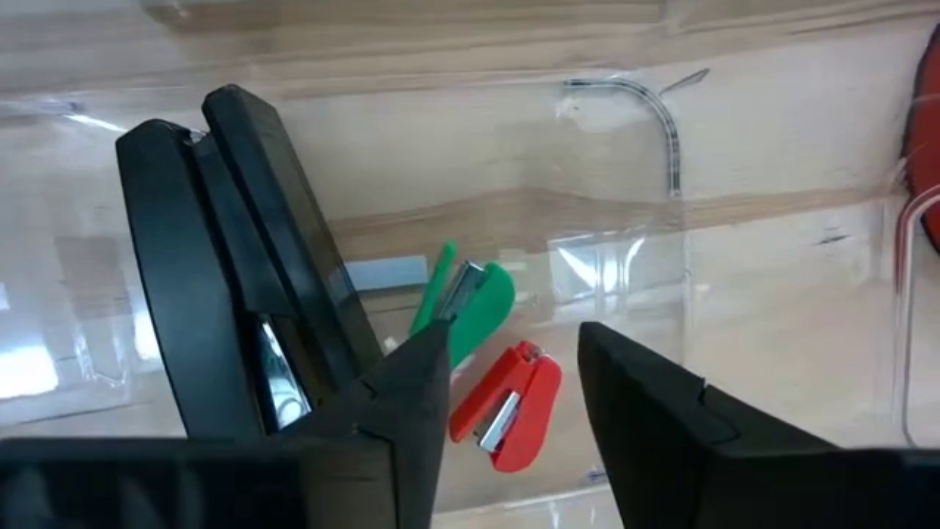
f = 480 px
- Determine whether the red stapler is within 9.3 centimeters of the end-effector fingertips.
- yes
